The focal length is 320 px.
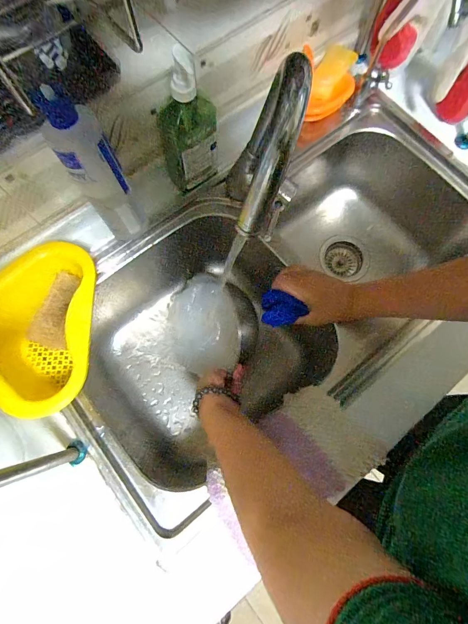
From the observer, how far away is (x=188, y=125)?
0.43m

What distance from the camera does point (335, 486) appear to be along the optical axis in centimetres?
42.9

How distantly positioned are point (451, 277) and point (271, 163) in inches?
10.35

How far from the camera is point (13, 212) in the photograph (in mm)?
439

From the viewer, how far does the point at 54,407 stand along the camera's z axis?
368 mm

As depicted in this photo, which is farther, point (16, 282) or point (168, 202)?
point (168, 202)

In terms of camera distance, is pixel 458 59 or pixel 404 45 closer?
pixel 458 59

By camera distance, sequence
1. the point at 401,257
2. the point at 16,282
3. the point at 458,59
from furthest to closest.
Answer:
the point at 401,257, the point at 458,59, the point at 16,282

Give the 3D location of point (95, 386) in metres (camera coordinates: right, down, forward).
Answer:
(-0.270, 0.145, 0.633)

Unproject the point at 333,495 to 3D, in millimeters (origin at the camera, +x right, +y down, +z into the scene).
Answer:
(131, 240, 425)

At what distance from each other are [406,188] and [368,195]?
7.5 centimetres

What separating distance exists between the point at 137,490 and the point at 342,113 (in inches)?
27.69

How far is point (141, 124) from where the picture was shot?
1.565 feet

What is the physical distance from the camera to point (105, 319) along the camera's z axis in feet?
2.13

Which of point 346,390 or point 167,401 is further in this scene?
point 167,401

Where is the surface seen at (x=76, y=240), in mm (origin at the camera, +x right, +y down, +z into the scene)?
(-261, -118, 537)

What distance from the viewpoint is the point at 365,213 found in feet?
2.37

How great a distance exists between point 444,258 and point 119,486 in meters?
0.68

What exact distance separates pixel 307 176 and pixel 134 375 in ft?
1.78

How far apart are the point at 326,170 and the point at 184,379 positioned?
0.53 metres

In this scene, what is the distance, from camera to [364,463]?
0.44 metres

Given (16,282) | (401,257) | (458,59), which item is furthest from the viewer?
(401,257)

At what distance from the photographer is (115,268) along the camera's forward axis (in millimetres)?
527
